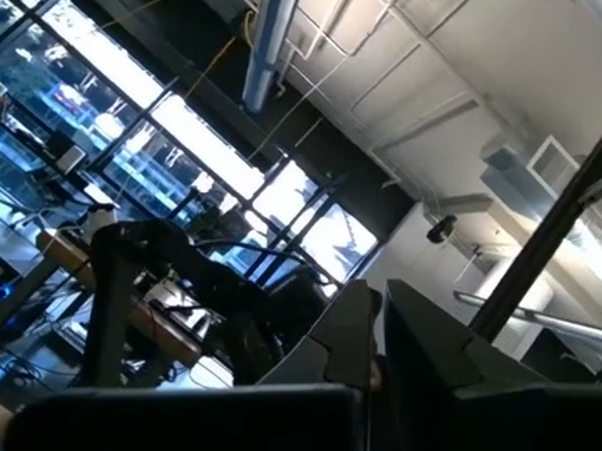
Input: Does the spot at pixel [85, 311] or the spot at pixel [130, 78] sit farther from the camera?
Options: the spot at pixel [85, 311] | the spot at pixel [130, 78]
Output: the spot at pixel [130, 78]
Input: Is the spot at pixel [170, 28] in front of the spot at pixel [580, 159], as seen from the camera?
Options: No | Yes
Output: No
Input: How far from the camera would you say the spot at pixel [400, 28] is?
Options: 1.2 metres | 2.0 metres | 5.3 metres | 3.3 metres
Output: 3.3 metres
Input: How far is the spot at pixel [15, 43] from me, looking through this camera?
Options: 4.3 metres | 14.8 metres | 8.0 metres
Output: 4.3 metres
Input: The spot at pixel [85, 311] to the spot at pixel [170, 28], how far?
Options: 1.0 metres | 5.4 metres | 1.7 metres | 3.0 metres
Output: 3.0 metres
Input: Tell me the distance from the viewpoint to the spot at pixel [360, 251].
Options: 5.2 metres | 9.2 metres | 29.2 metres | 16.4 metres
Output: 5.2 metres
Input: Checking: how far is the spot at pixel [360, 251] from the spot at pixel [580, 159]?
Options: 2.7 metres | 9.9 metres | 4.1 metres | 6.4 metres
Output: 2.7 metres
